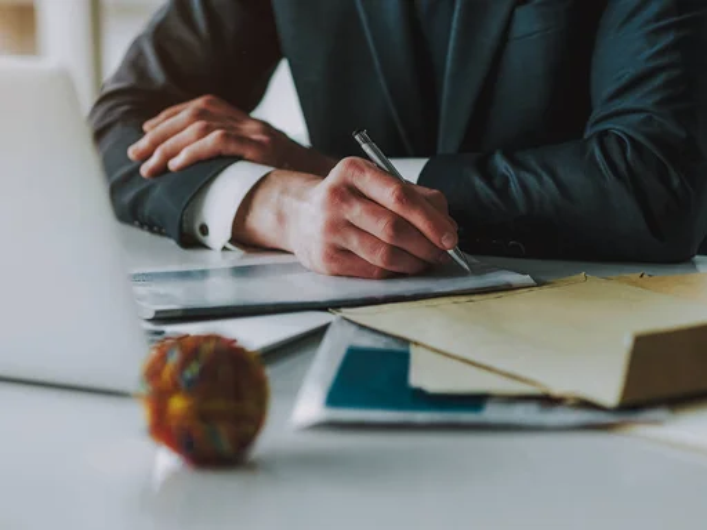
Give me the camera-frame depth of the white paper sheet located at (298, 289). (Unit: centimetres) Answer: Along the camera's viewing axis, the white paper sheet located at (298, 289) is 107.1 centimetres out.
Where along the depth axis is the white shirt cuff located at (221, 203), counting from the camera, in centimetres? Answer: The distance from the camera to the white shirt cuff located at (221, 203) comes out to 129.4 centimetres.
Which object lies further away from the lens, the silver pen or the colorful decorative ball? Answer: Between the silver pen and the colorful decorative ball, the object deeper in the scene is the silver pen.
